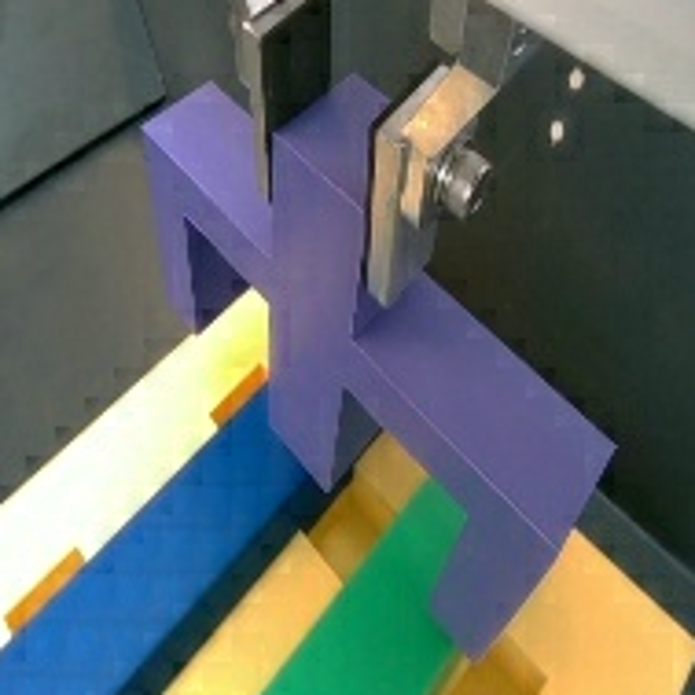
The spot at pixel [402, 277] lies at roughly 13 cm from the camera.
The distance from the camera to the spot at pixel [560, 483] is 14 cm.
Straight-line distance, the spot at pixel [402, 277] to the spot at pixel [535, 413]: 5 cm.
